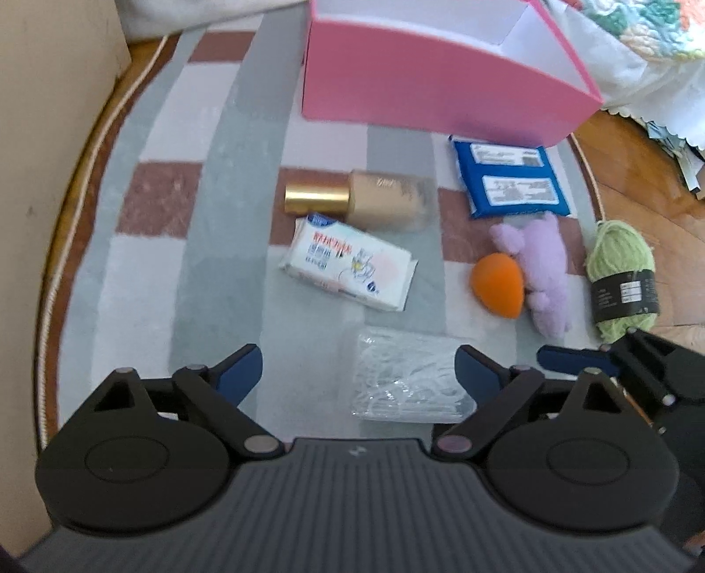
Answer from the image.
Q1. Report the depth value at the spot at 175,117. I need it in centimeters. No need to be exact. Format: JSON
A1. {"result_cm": 24}

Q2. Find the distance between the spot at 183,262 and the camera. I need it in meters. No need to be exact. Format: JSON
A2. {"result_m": 0.20}

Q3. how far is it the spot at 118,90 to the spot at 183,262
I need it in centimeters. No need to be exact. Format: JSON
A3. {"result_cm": 22}

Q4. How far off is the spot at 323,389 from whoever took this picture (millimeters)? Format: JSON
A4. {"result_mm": 200}

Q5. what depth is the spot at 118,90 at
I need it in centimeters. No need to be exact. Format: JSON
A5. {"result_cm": 23}

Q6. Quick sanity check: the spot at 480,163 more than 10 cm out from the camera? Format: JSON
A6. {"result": true}

